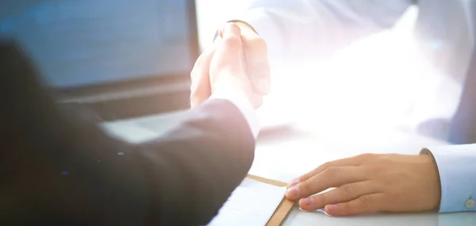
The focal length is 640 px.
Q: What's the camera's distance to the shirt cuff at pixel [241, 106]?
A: 877 mm
